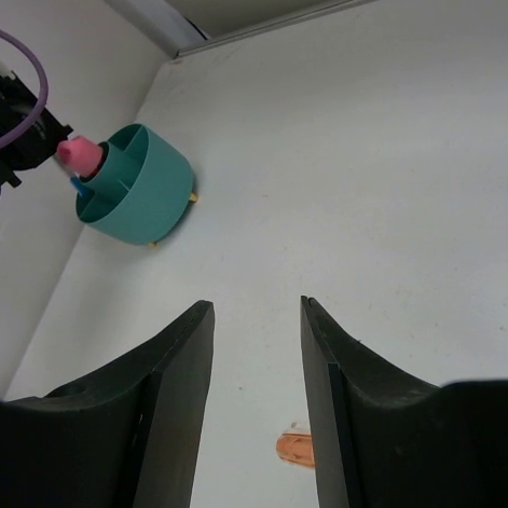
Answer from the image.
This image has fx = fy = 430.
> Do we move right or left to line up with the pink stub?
left
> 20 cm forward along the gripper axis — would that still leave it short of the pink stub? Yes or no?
yes
